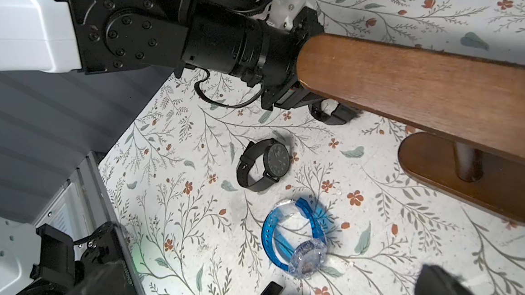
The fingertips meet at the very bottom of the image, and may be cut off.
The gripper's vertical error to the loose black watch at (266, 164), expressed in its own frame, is 5.3 in down.
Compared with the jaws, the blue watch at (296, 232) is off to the right.
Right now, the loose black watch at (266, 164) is 10.8 in from the gripper tips.
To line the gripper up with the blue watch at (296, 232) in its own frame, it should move 1.0 in right and 7.3 in down.
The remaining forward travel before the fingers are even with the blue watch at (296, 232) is 7.5 in.
